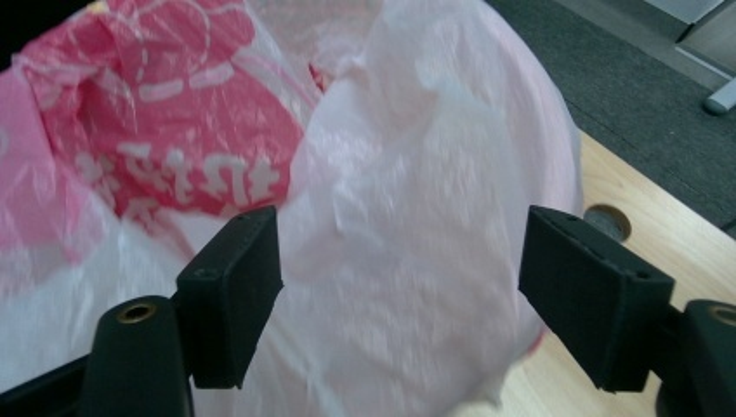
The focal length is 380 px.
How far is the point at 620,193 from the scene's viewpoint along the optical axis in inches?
16.92

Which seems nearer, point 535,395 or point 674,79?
point 535,395

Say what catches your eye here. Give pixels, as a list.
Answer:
- bag (408, 164)

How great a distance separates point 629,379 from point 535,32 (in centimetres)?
168.8

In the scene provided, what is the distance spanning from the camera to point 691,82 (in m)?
1.319

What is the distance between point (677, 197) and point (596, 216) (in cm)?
95.8

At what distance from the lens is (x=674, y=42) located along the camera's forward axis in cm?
141.3

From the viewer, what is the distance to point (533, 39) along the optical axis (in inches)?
57.24

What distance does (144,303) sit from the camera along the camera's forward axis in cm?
6.7

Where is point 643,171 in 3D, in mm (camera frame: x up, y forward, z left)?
(114, 1161, -855)

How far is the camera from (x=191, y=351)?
6.9cm

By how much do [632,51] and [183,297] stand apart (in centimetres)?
178.8

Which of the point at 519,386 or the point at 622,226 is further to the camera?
the point at 622,226

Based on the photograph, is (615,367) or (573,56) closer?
(615,367)

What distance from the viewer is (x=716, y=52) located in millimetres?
1376

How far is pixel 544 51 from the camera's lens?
1422mm

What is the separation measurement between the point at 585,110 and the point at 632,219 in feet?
3.408

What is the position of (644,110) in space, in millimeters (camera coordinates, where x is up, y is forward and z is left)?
(331, 1271, -943)
